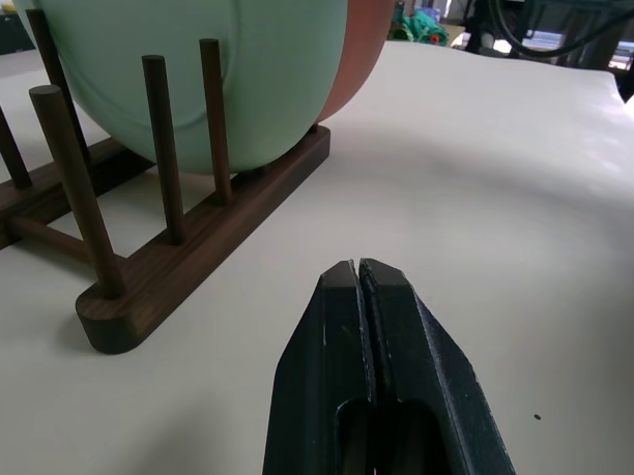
Operator: Locate a rack with one point.
Robot: x=196, y=269
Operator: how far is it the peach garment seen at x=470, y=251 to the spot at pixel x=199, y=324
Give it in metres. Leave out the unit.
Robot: Peach garment not visible.
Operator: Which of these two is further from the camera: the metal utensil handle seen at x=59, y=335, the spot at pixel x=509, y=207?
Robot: Not in this picture.
Operator: what's the real distance the spot at pixel x=203, y=149 to the spot at pixel x=208, y=294
Give it in metres. Leave out the unit.
Robot: 0.078
Operator: How far does the spot at pixel x=334, y=307 lie from the point of view of this shot, in metres? Leave out the unit.
Robot: 0.075
